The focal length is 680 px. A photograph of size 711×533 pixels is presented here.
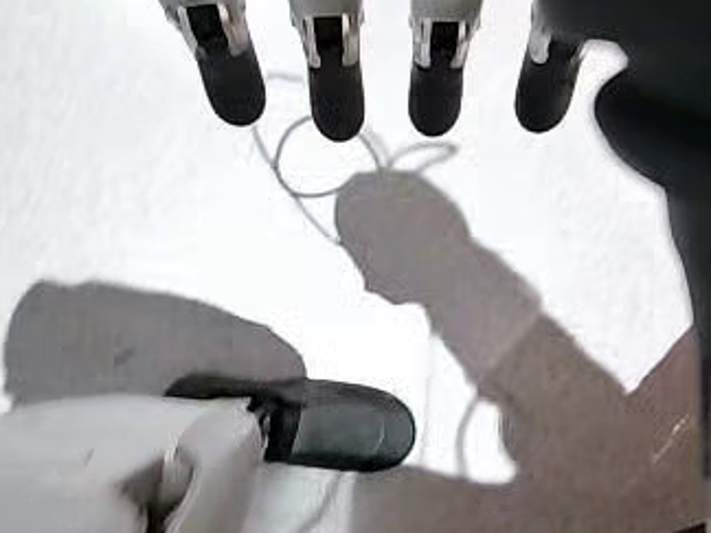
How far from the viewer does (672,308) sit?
1.762ft

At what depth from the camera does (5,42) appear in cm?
54.7

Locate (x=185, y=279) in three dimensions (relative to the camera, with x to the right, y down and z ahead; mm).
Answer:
(-134, 11, 538)

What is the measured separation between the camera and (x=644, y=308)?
538 millimetres

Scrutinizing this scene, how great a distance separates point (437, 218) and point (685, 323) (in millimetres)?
209

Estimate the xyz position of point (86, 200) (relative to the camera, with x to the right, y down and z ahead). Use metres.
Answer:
(-0.210, -0.051, 0.539)

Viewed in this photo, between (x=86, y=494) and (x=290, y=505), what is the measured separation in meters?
0.353

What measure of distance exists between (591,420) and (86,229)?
421mm

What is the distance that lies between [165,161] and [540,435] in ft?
1.195

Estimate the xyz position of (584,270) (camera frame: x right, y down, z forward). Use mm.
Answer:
(179, 4, 540)

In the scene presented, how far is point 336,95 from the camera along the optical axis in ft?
0.588

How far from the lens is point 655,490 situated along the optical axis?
20.77 inches

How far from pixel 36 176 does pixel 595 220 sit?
437 mm

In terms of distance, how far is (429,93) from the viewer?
0.189 m

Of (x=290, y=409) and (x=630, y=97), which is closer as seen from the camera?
(x=630, y=97)

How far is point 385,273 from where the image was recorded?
54.2cm

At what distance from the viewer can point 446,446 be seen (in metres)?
0.532

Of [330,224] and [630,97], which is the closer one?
[630,97]

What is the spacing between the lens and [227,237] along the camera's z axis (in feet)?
1.776

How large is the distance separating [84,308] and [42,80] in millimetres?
180

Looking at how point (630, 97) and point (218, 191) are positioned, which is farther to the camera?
point (218, 191)
